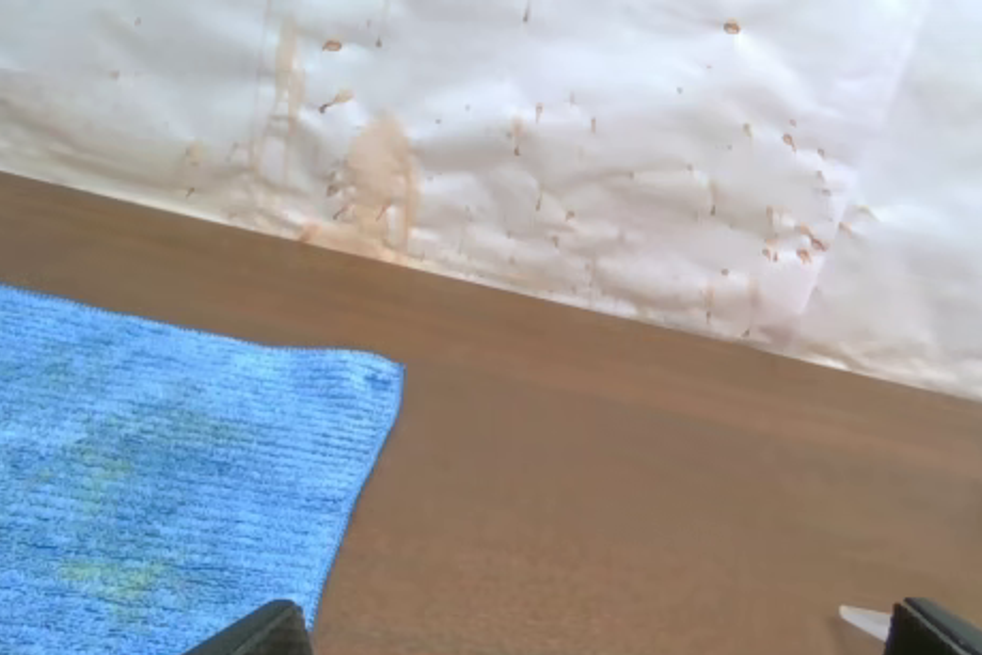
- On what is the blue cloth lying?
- The brown surface
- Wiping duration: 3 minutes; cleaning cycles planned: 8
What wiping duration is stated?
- The stated wiping duration is 3 minutes.
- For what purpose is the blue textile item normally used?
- It is normally used for wiping and cleaning surfaces.
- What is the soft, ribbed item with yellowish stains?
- A blue cloth
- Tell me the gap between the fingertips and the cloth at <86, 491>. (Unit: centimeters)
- About 29.5 centimetres
